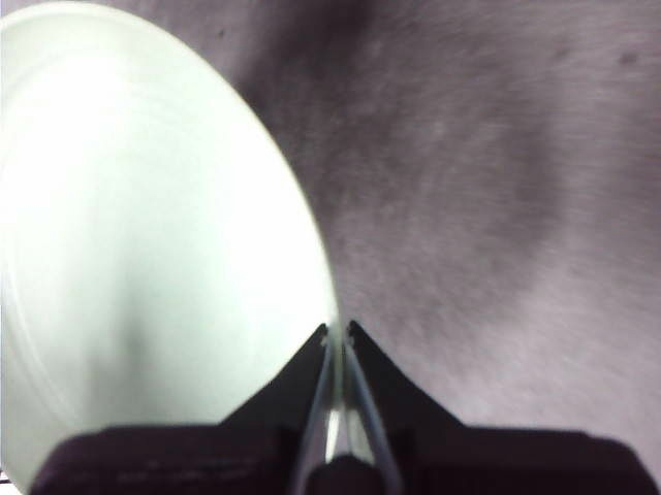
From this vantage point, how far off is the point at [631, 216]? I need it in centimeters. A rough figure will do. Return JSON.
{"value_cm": 18}

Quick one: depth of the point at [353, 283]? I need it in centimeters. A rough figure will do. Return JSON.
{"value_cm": 25}

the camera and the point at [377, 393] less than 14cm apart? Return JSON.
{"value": true}

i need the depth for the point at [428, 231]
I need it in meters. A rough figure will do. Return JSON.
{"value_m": 0.23}

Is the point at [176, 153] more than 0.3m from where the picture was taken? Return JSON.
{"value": false}

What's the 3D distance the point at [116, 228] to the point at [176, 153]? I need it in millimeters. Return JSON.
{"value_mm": 46}

